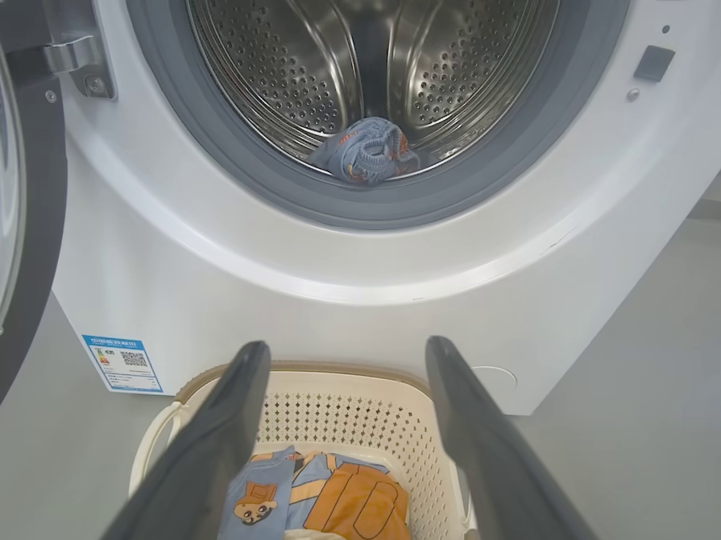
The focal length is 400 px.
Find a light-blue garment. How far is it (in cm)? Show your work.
Position in the image: (367, 155)
Edge pixels: (322, 168), (405, 139)
Span in pixels = √((405 − 322)² + (168 − 139)²) = 88 px
Physical span ≈ 8.8 cm
Depth = focal length × physical span ÷ span in pixels = 400 × 8.8 ÷ 88 = 40.0 cm
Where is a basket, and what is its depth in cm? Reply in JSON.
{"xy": [345, 409], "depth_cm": 47.7}
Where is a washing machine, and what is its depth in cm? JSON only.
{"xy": [80, 133], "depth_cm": 29.1}
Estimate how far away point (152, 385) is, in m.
0.482
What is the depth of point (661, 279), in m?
0.883
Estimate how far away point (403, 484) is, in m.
0.475
